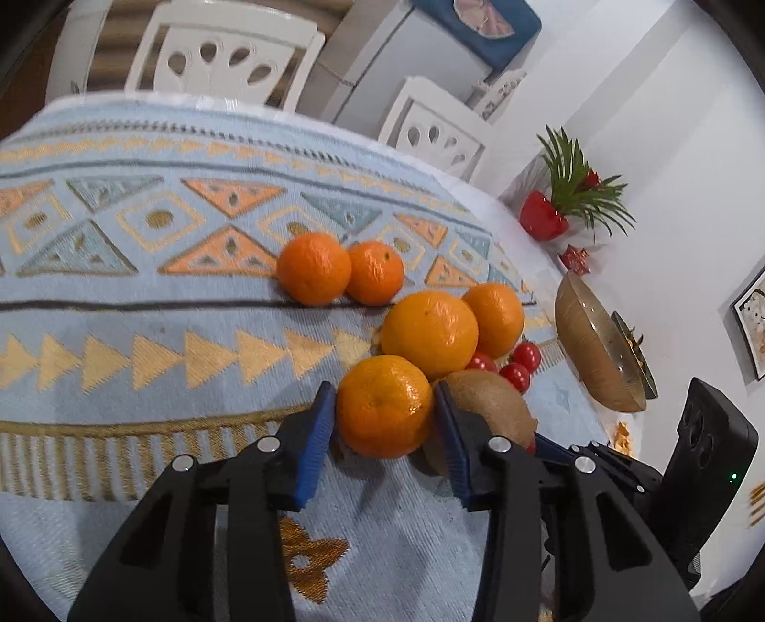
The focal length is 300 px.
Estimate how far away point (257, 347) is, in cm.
13.7
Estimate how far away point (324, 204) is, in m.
0.237
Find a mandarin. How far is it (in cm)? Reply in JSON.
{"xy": [385, 411], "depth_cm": 10.9}
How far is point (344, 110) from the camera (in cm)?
91.1
